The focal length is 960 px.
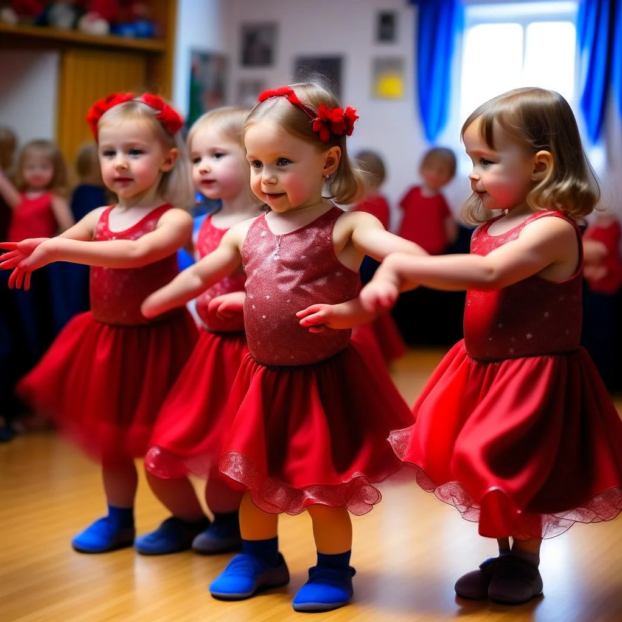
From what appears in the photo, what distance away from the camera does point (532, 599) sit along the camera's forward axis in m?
2.15

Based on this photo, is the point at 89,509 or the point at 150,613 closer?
the point at 150,613

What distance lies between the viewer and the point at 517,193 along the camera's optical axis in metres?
2.05

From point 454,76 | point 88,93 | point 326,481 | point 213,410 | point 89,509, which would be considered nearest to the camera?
point 326,481

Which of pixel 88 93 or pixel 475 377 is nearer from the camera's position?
pixel 475 377

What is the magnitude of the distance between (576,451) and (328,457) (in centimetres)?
52

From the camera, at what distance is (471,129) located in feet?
6.76

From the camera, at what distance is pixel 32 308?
425cm

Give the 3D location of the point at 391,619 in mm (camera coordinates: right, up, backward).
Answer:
(171, -656, -2031)

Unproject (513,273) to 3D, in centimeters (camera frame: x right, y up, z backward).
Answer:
(41, 8, -193)

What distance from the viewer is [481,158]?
2.07 metres

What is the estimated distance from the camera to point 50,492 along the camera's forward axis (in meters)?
3.06

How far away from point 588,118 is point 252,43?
2900 millimetres

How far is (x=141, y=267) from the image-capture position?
251cm

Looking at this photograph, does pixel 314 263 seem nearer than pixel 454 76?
Yes

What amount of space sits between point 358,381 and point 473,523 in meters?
0.87

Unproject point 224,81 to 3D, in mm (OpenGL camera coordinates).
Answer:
(-731, 1951, -8117)

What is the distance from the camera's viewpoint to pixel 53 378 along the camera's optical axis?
259 centimetres

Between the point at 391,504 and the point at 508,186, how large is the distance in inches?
52.1

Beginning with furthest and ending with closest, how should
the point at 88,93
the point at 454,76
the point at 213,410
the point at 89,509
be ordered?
the point at 454,76 → the point at 88,93 → the point at 89,509 → the point at 213,410

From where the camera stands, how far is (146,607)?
2107 mm

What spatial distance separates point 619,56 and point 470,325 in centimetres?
546

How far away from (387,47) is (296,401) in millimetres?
6157
